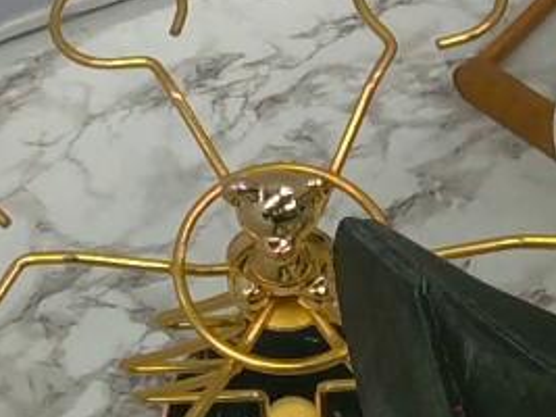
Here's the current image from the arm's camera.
(1) Estimate depth: the spot at pixel (213, 94). Use cm.
Solution: roughly 62.3 centimeters
(2) Say which is nearer to the lens: the spot at pixel (28, 82) or the spot at pixel (88, 313).
Solution: the spot at pixel (88, 313)
(3) What distance is the spot at pixel (461, 222) from the camera at, in cm?
Solution: roughly 57.6 centimeters
(4) I need to know which is nearer the camera, the spot at pixel (7, 413) or the spot at pixel (544, 67).
Solution: the spot at pixel (7, 413)
(5) how far between the spot at pixel (88, 313) and the spot at pixel (544, 67)
Use cm.
Solution: roughly 37.4 centimeters
(6) Let me know the depth of the spot at pixel (57, 328). Use cm.
Solution: roughly 54.5 centimeters
(7) distance from the spot at pixel (28, 82) to the spot at pixel (461, 222), in cm?
Solution: roughly 34.3 centimeters
